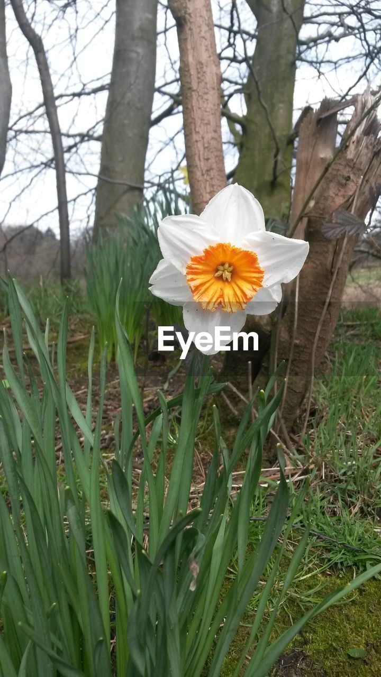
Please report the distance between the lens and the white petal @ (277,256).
Around 39.2 cm
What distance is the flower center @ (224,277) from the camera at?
Around 38.8 cm
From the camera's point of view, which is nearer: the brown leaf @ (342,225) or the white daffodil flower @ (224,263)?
The white daffodil flower
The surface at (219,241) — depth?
Around 39.2 cm
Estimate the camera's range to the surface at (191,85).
Around 84.8 cm
